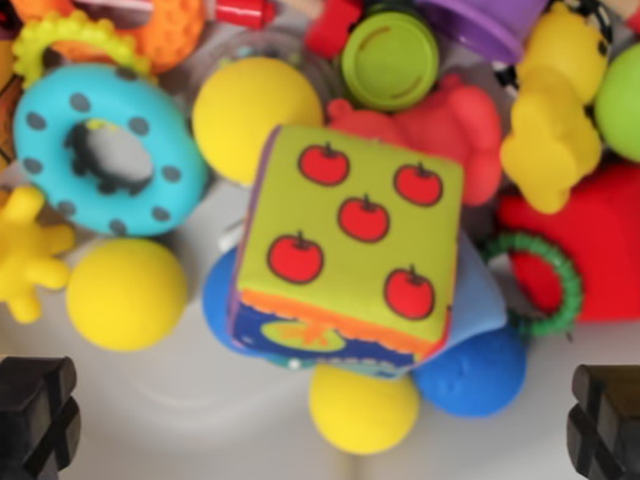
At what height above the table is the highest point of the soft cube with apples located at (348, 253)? 0.141 meters
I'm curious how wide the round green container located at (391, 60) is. 0.045 meters
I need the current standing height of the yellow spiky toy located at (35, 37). 0.038 meters
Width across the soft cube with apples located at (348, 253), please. 0.077 meters
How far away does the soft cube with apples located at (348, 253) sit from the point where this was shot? 0.221 meters
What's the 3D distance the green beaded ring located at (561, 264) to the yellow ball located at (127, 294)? 0.220 meters
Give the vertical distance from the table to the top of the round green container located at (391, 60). 0.035 meters
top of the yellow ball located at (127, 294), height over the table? 0.051 meters
